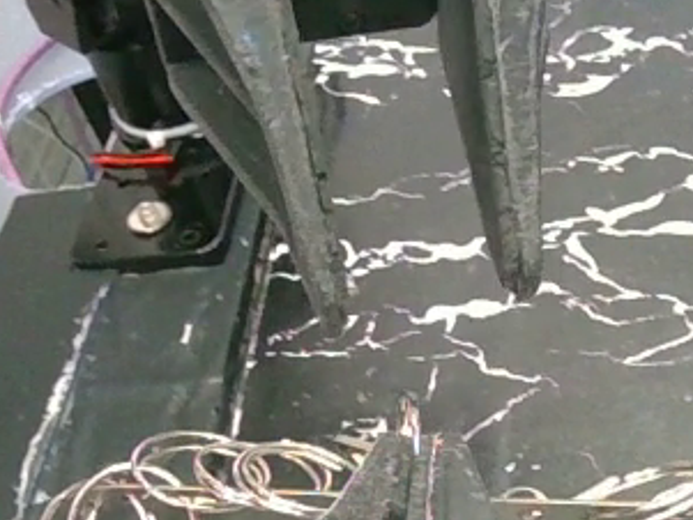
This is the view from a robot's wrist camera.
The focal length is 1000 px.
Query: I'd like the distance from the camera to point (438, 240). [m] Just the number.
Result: 0.413
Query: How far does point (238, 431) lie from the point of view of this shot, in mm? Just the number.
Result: 370
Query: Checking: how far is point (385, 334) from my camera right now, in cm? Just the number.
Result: 38.4
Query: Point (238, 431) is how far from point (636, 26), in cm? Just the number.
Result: 27.9
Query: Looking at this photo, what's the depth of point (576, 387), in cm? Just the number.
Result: 34.5
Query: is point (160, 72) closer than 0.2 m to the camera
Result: No
